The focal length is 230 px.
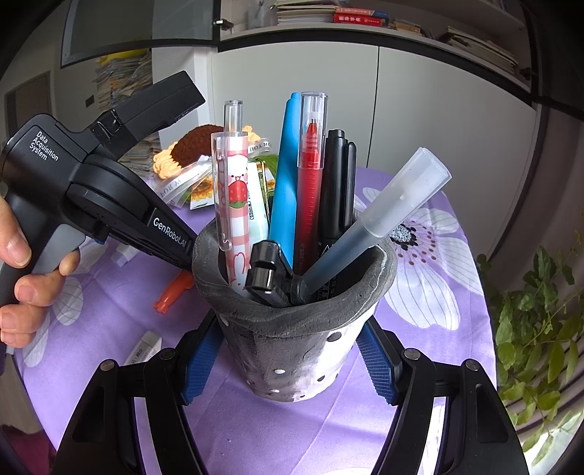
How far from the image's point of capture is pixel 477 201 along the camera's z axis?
506mm

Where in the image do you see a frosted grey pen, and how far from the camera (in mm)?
(383, 216), 55 mm

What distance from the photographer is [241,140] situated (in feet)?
0.215

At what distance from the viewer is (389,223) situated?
55 mm

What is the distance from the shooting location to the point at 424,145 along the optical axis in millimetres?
493

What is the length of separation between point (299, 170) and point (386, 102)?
57.4 centimetres

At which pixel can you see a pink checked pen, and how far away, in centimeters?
[234, 205], 7.3 centimeters

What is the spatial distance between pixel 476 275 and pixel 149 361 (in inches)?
11.63

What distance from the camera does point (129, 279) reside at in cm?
18.4

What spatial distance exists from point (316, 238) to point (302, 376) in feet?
0.188

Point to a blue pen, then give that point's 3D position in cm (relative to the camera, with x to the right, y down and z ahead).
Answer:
(287, 190), at (-0.1, -2.4, 9.0)

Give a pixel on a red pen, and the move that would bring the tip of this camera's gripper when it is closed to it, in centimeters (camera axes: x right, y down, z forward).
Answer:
(310, 175), offset (0.7, -6.5, -4.5)

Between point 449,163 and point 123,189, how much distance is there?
0.702 m

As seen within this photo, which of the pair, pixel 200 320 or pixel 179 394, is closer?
pixel 179 394

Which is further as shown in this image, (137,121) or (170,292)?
(170,292)

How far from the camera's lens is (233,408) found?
110mm

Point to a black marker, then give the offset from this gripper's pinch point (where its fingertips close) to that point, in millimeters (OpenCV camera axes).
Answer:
[338,190], offset (17, -59, -48)

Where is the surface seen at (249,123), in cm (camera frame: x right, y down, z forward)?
(-12.9, -40.6, 63.3)

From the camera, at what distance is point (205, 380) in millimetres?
79

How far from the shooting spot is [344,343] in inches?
2.85

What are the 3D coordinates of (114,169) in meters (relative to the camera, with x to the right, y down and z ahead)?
(-0.067, -0.031, 0.063)

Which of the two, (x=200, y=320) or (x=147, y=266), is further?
(x=147, y=266)

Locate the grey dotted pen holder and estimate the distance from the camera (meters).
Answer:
(292, 329), 0.053 meters
